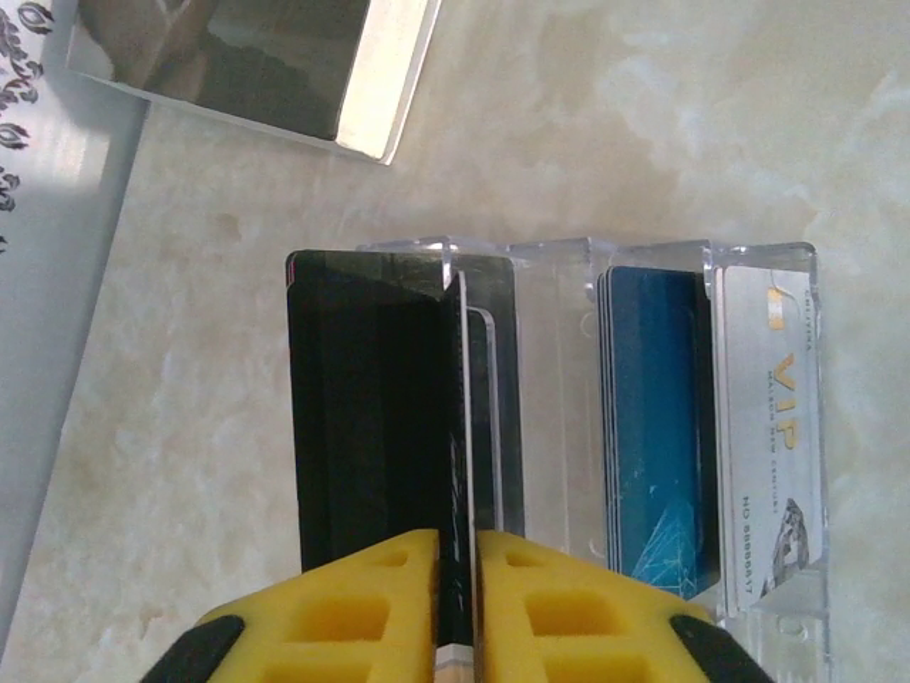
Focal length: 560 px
Prompt: Which is closer to your fingertips, the black card at (x=370, y=413) or the white VIP card at (x=772, y=427)?
Response: the black card

